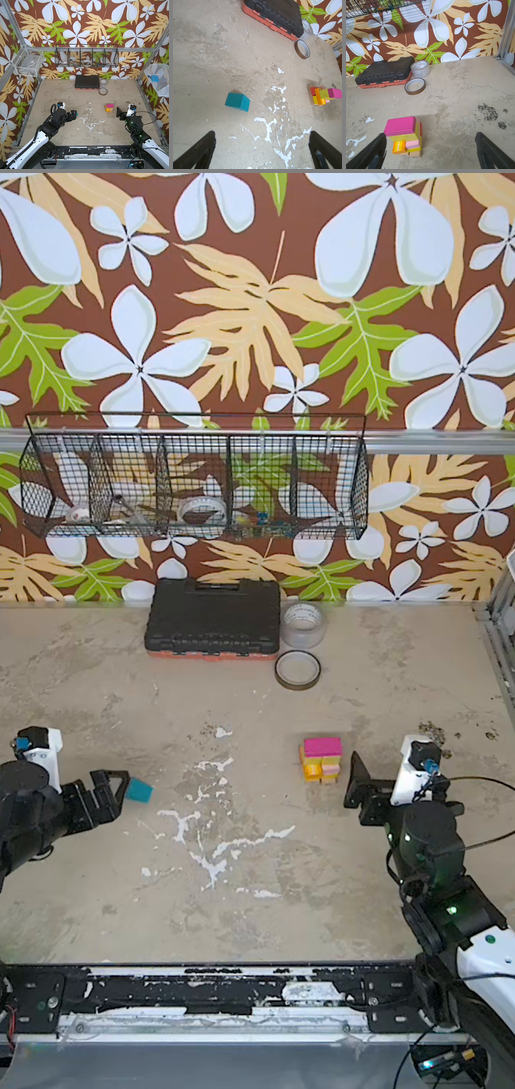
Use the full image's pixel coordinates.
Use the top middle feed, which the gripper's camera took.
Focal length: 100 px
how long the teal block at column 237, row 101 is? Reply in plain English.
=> Looks like 2.2 inches.
